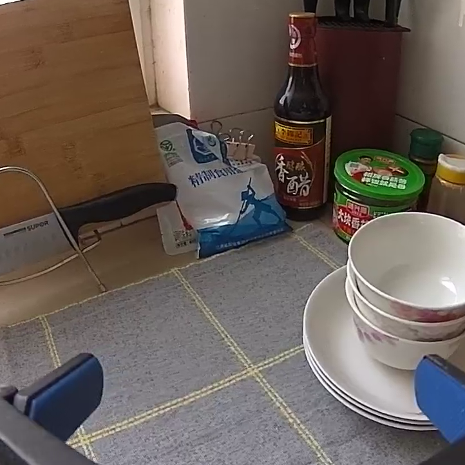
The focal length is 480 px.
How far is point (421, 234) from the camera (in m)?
0.369
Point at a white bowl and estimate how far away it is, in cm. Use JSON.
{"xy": [420, 266], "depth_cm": 37.0}
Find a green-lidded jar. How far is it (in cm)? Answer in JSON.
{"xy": [377, 182], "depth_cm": 50.3}
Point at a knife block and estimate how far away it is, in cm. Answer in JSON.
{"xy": [359, 54], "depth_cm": 51.6}
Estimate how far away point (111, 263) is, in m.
0.514
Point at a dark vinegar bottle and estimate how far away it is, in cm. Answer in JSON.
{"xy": [302, 104], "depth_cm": 51.3}
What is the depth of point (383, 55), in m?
0.525
